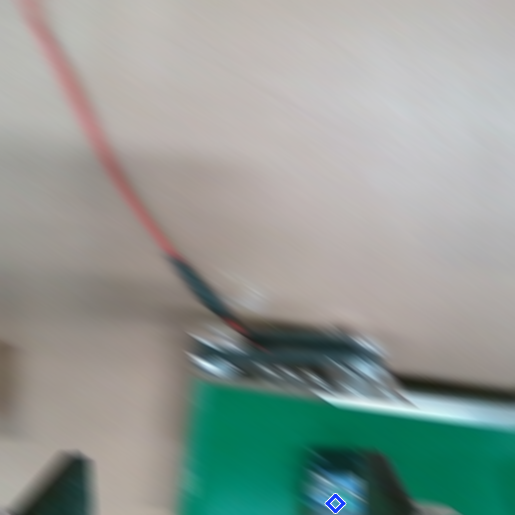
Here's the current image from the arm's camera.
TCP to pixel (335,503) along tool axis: 0.128 m
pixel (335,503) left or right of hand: right
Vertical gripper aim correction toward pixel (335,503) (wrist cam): down
